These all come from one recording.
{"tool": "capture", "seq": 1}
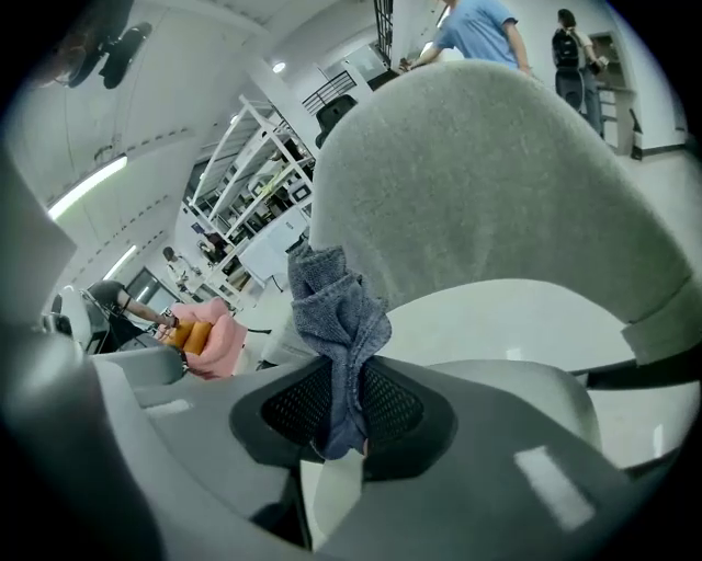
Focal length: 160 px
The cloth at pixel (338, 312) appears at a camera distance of 100 mm.
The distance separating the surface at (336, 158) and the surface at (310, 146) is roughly 2196 mm.
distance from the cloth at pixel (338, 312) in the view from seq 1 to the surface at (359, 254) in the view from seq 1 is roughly 130 mm
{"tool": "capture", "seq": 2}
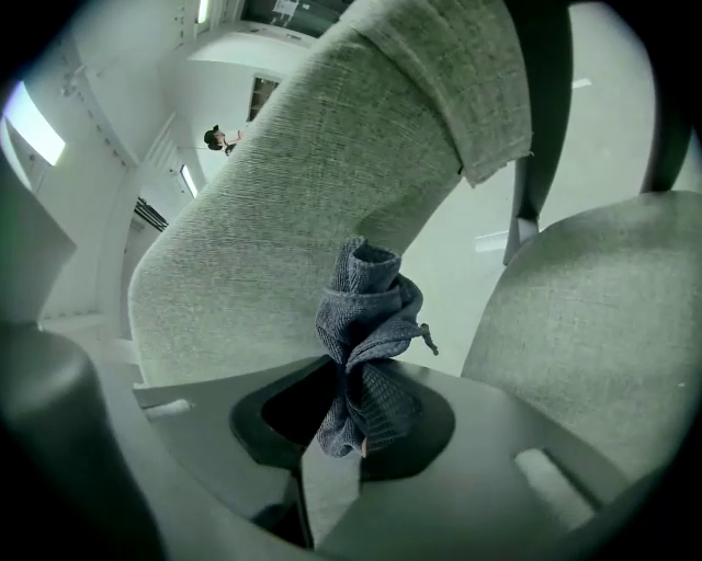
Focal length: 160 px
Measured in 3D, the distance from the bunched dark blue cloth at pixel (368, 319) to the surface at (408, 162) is 89 mm.
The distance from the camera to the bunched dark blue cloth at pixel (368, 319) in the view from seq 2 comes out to 94 mm.
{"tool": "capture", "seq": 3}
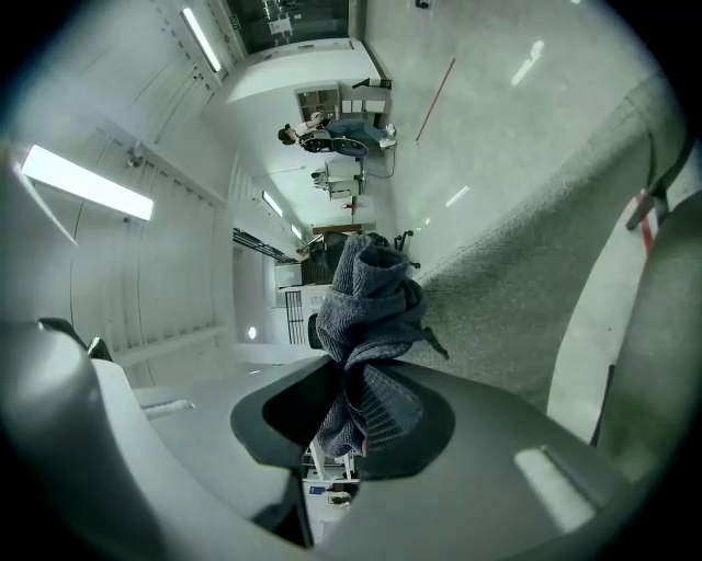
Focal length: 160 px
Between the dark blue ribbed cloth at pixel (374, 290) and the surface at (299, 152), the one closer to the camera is the dark blue ribbed cloth at pixel (374, 290).
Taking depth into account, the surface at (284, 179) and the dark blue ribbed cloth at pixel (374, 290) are 4284 mm apart.
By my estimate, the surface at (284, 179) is 3414 mm from the camera.
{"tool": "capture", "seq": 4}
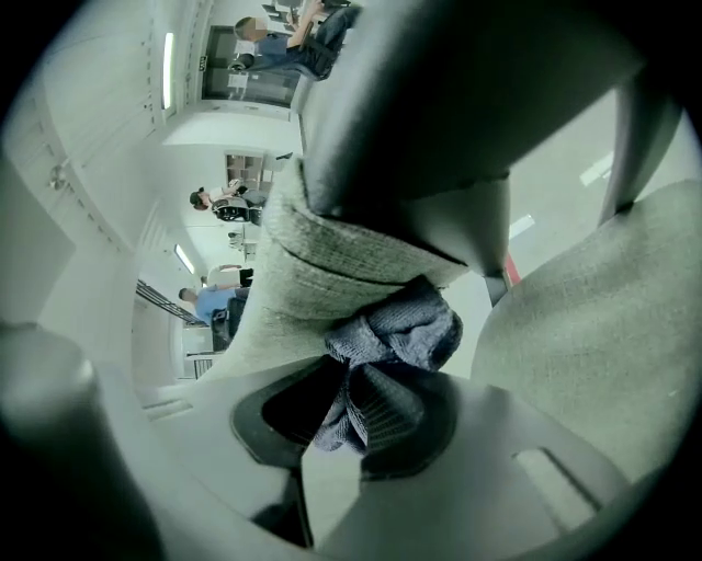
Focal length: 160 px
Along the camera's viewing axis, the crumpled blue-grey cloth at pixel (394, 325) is 86 mm out.
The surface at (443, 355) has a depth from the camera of 78 mm.
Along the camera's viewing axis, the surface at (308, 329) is 98 mm out.
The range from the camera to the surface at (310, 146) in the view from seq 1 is 1733 mm.
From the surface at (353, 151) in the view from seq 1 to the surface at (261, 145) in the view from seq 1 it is 1985 mm.
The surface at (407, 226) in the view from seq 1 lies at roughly 190 mm from the camera.
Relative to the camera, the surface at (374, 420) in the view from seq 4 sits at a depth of 73 mm.
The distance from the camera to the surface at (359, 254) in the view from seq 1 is 218 mm.
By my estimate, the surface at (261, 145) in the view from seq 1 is 1384 mm from the camera.
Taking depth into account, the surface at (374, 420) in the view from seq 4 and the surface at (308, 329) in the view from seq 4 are 65 mm apart.
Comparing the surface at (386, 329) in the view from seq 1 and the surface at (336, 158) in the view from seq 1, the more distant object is the surface at (336, 158) in the view from seq 1.
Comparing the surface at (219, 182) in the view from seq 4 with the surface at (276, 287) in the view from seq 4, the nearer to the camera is the surface at (276, 287) in the view from seq 4.
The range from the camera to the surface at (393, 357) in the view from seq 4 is 86 mm.
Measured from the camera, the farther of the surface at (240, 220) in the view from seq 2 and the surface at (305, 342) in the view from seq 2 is the surface at (305, 342) in the view from seq 2.
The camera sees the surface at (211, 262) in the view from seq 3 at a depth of 2167 mm.
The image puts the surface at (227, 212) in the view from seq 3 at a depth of 2320 mm.
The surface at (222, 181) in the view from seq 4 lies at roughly 2071 mm from the camera.
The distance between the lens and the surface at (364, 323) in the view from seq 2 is 95 mm.
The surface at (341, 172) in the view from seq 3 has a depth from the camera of 3143 mm.
